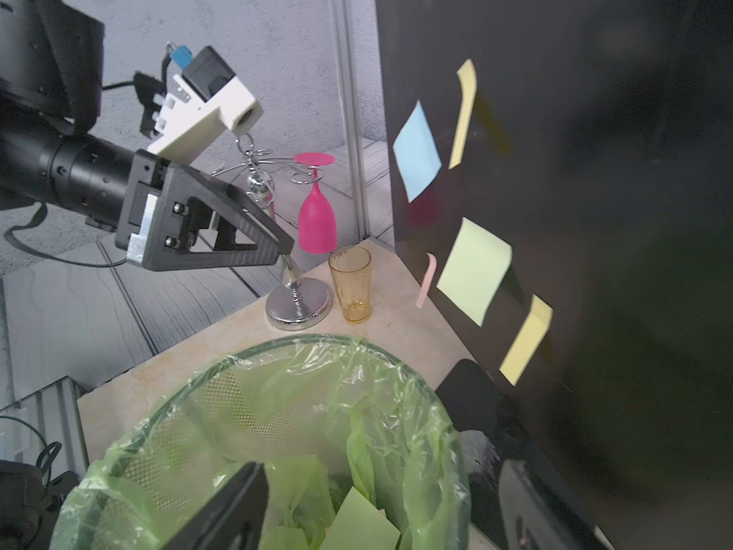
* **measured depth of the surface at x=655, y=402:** 6 in
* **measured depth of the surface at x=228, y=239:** 9 in
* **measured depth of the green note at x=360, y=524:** 13 in
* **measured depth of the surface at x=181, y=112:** 9 in
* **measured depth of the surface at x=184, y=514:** 9 in
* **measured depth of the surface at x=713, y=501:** 5 in
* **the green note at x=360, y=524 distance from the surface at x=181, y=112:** 16 in
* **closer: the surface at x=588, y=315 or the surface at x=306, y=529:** The surface at x=588, y=315
